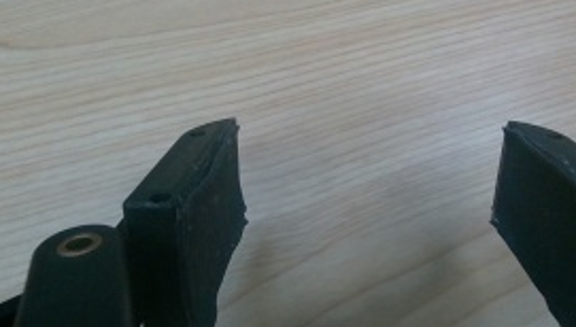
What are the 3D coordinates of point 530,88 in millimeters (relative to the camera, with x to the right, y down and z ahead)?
(74, -23, 133)

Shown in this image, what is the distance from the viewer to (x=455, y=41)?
143 mm

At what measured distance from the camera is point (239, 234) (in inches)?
4.52

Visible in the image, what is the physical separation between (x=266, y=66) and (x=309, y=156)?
0.033 m

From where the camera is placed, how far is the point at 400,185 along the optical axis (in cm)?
12.2

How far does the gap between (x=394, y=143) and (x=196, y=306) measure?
7.4cm

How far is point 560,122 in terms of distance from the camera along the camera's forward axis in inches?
5.03

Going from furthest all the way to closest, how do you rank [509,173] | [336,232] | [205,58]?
[205,58], [336,232], [509,173]

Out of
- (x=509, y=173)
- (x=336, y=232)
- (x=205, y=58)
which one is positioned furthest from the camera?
(x=205, y=58)

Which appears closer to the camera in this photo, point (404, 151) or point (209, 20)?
point (404, 151)

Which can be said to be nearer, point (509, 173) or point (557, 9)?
point (509, 173)

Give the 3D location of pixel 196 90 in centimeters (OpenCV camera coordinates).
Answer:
(-2.7, -2.2, 13.9)

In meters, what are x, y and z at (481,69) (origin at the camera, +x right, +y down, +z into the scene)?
(0.060, -0.029, 0.137)

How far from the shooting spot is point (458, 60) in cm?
13.9

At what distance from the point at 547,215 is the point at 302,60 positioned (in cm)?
8.7

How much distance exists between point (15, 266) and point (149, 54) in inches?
2.73

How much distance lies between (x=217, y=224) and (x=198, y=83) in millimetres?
67

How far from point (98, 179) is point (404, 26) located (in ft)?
0.338

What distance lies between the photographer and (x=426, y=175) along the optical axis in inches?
4.86

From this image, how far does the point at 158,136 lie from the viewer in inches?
5.23

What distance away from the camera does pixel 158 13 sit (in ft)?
0.504

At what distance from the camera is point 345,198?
0.399 ft
